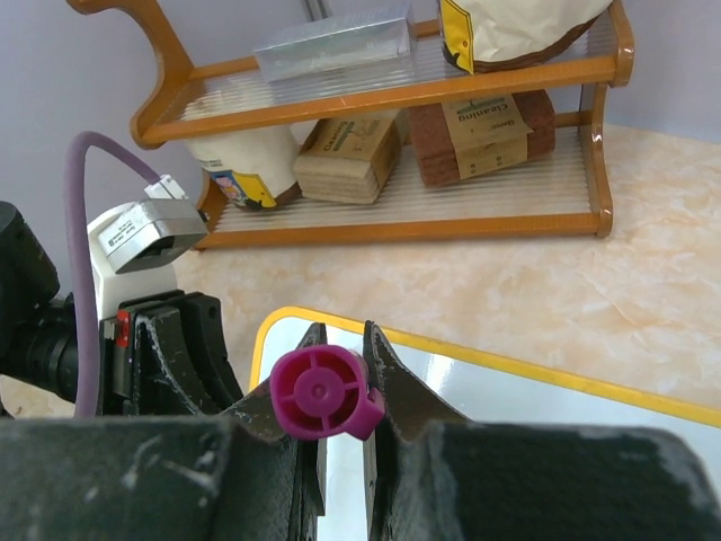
1. Could you tell me the width of the magenta cap in millimeters? Tell me briefly.
About 15 millimetres.
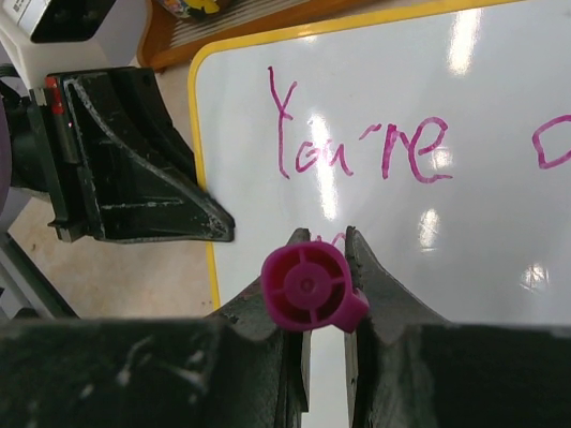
2. Could you tell me the width of the magenta end cap in millimeters? Tell me briefly.
About 17 millimetres.
